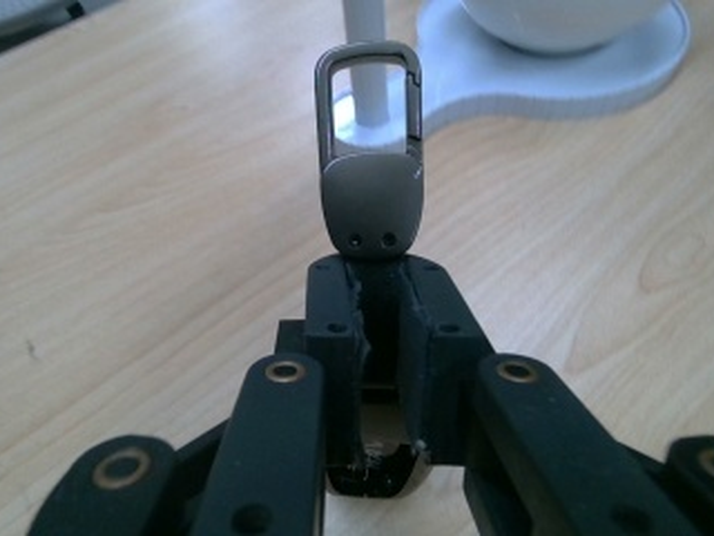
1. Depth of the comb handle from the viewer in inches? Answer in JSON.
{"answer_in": null}
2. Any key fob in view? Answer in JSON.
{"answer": true}
